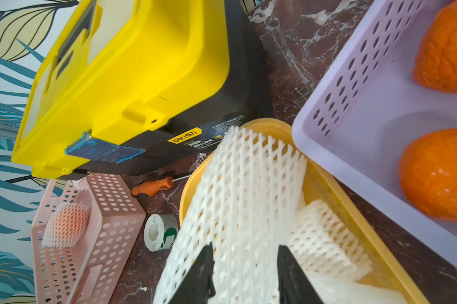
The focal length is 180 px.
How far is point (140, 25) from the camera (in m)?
0.097
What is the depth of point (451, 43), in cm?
12.1
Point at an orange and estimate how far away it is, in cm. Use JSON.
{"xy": [451, 169], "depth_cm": 11.6}
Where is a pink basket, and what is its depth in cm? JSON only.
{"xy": [115, 221], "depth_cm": 30.2}
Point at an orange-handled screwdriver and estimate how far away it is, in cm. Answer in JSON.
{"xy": [149, 187], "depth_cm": 32.7}
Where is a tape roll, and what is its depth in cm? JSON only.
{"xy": [161, 228], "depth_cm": 28.4}
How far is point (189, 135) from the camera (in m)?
0.222
